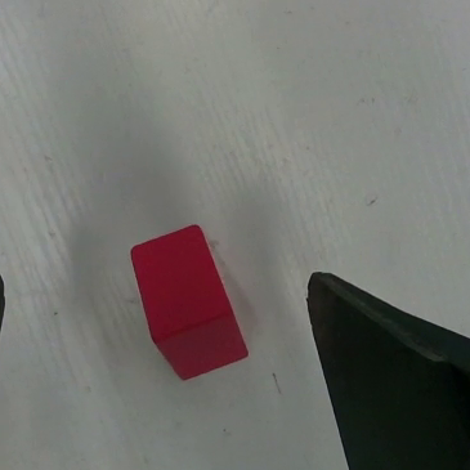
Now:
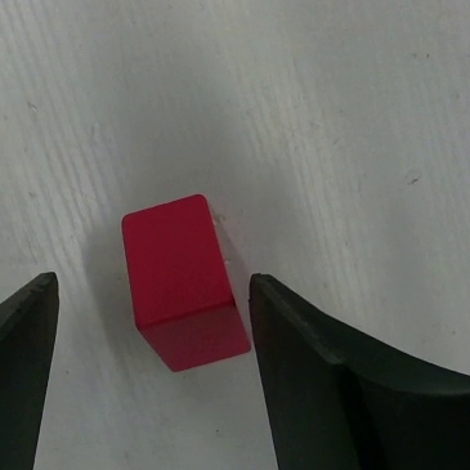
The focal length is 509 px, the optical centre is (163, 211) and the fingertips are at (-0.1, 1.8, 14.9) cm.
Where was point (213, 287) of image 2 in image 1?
[213, 301]
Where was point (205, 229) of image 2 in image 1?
[203, 253]
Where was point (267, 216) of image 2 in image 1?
[253, 240]
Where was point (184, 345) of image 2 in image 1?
[192, 354]
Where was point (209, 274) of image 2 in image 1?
[209, 290]
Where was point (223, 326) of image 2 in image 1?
[224, 334]
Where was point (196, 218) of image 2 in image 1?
[194, 244]
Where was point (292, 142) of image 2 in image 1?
[270, 176]
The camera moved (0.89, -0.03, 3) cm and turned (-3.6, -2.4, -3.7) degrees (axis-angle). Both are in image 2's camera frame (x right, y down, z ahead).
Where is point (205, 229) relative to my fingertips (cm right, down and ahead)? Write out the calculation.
Match in image 1: (203, 253)
Lens distortion: small
Without the rotation = (203, 253) rotated by (3.6, 2.4, 3.7) degrees = (223, 224)
Disparity in x = 223 − 205 = 18 px
Pixels from centre = 223 − 163 = 60 px
Depth = (focal length × move right − pixels from centre × move ahead) / disparity = (509 × 0.89 − 60 × 3) / 18 = (453.01 − 180) / 18 = 273.01 / 18 = 15.2 cm
Right of the camera = (x − centre x) × depth / focal length = (205 − 163) × 15.2 / 509 = 1.3 cm
Down from the camera = (y − centre y) × depth / focal length = (229 − 211) × 15.2 / 509 = 0.5 cm
Offset = (right, down, depth) − fingertips = (1.3, 0.5, 15.2) − (-0.1, 1.8, 14.9) = (1.4, -1.3, 0.3) cm
Is that point where the fingertips would close? maybe
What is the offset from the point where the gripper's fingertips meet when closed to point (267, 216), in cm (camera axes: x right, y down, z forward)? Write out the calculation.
Match in image 1: (253, 240)
Lens distortion: small
Without the rotation = (253, 240) rotated by (3.6, 2.4, 3.7) degrees = (274, 215)
Disparity in x = 274 − 267 = 7 px, too small to triangulate
Depth ≈ 16.7 cm
Right of the camera = (x − centre x) × depth / focal length = (267 − 163) × 16.7 / 509 = 3.4 cm
Down from the camera = (y − centre y) × depth / focal length = (216 − 211) × 16.7 / 509 = 0.2 cm
Offset = (right, down, depth) − fingertips = (3.4, 0.2, 16.7) − (-0.1, 1.8, 14.9) = (3.5, -1.6, 1.8) cm
Is that point where the fingertips would close? no
